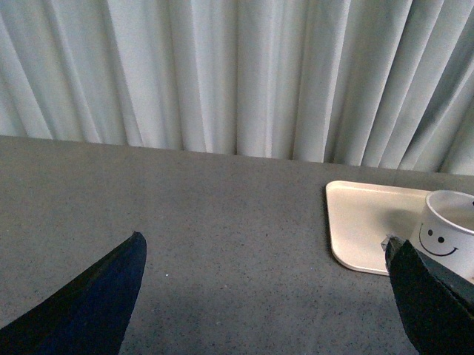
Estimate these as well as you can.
From the wrist camera view, how far is the mug from the fingertips (mm)? Number only.

358

